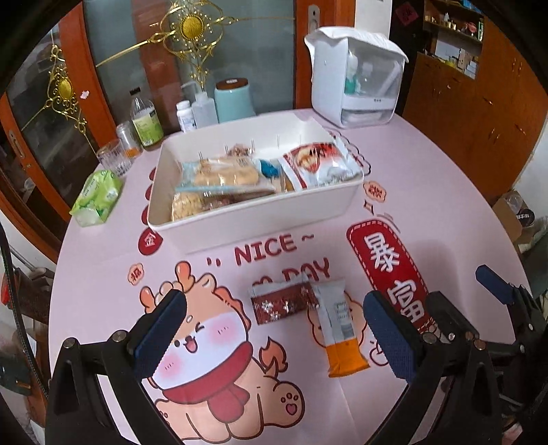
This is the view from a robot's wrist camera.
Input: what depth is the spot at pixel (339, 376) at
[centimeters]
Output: 20.7 cm
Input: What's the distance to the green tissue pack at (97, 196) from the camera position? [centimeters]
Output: 35.9 cm
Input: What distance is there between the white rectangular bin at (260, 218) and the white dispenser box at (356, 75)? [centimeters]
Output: 48.7 cm
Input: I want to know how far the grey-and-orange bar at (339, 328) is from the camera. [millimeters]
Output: 227 mm
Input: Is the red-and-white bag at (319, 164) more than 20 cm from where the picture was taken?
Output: yes
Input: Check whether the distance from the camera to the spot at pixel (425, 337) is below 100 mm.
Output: yes
